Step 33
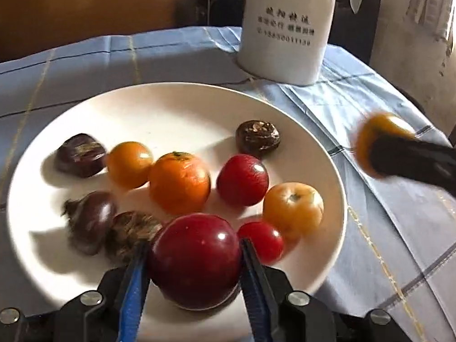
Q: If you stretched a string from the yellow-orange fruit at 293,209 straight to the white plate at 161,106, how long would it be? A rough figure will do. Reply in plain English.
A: Approximately 18 cm.
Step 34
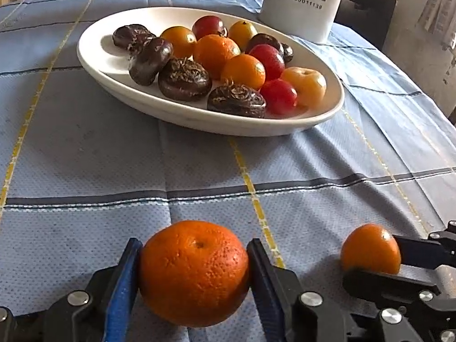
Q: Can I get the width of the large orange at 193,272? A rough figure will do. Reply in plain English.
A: Around 4 cm across.
